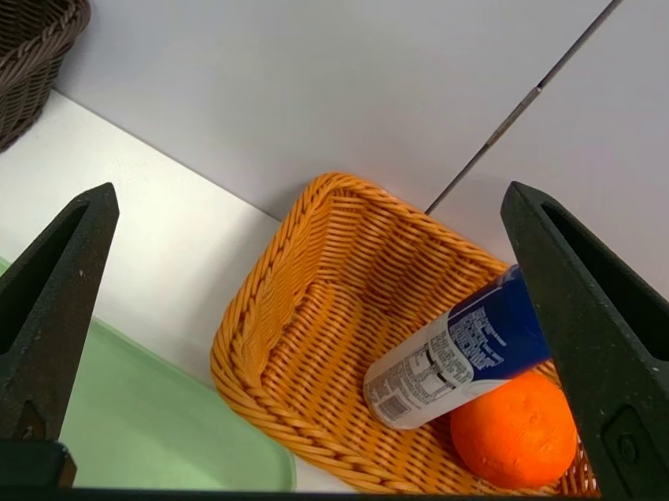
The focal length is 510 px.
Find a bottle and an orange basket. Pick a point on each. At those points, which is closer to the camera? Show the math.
Bottle: pixel (482, 344), depth ≈ 26.2 cm
Orange basket: pixel (363, 270), depth ≈ 40.1 cm
Comparison: 26.2 < 40.1
Answer: bottle
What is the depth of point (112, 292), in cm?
36.1
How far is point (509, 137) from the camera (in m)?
0.312
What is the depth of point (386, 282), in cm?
39.8
